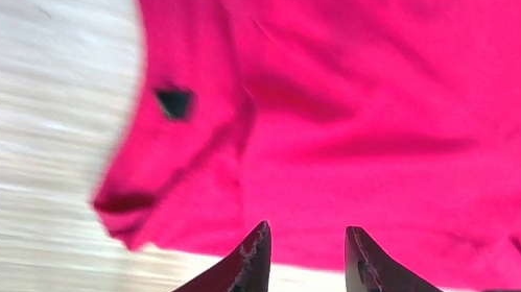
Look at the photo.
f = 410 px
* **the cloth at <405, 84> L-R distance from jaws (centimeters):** 4.7 to the right
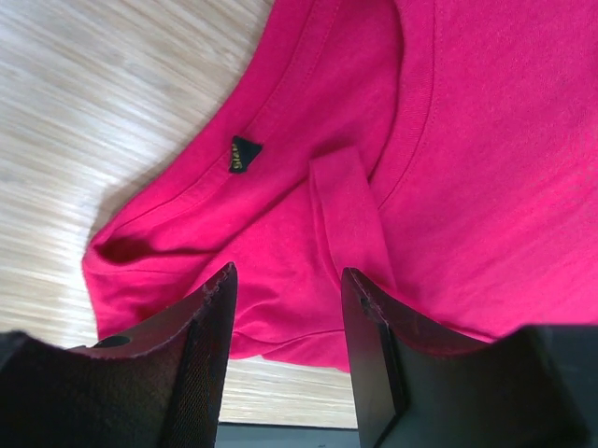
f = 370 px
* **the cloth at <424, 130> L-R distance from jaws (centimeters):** 6.2 to the right
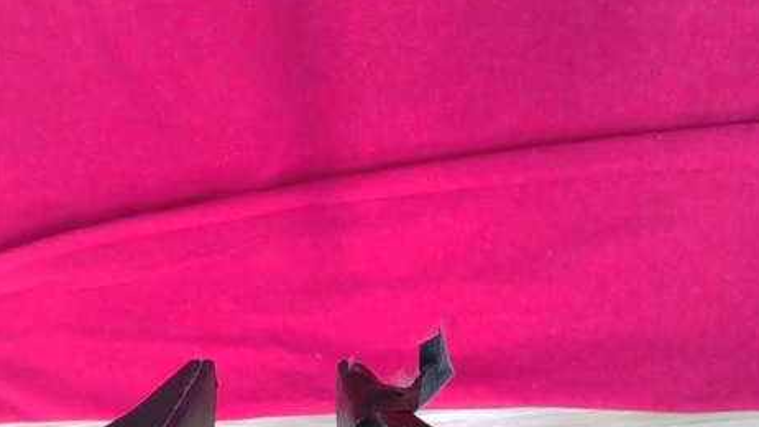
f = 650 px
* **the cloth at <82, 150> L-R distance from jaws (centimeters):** 7.8 to the left
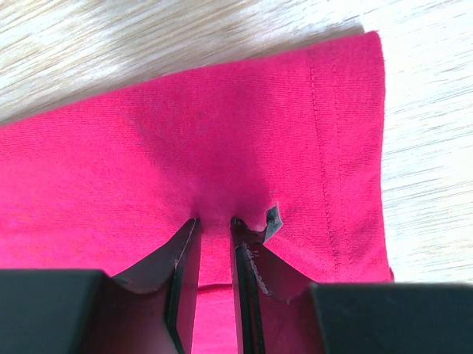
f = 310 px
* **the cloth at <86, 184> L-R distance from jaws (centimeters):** 5.9 to the left
